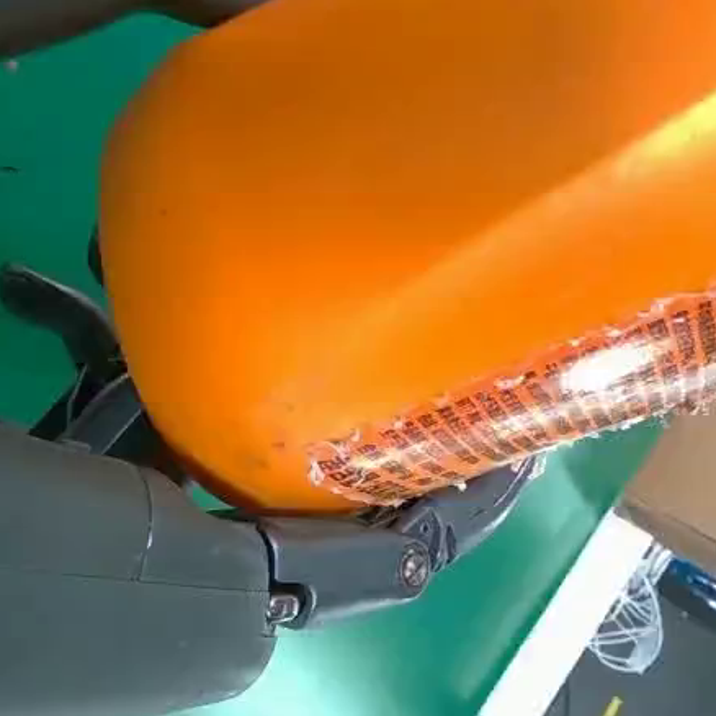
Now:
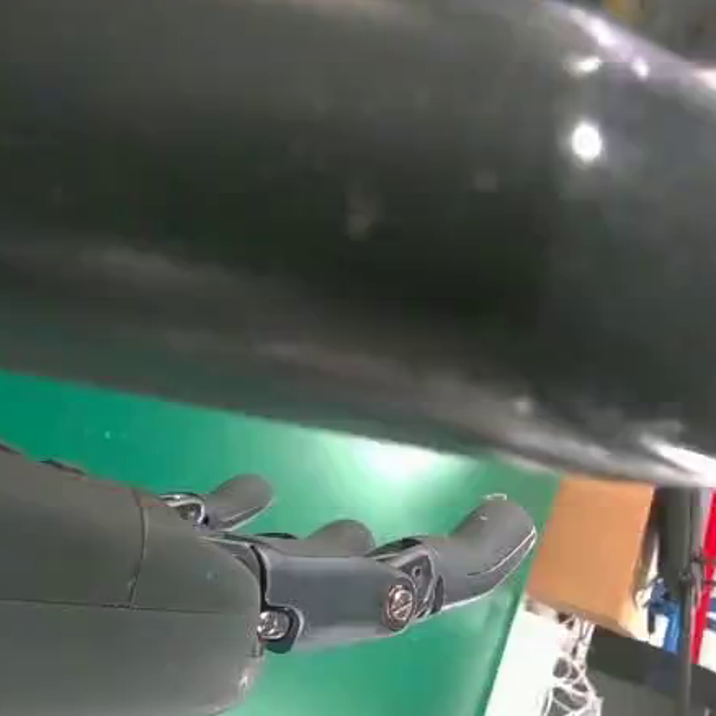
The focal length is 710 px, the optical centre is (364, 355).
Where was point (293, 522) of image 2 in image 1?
hidden
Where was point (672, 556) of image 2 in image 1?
out of view
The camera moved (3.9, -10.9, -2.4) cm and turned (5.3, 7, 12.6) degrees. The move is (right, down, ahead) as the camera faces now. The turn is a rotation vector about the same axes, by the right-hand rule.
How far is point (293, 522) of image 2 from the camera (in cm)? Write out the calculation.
In image 1: hidden, so can't triangulate
Depth ≈ 41.0 cm
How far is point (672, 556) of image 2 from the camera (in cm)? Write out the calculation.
In image 1: out of view, so can't triangulate
Depth ≈ 78.8 cm
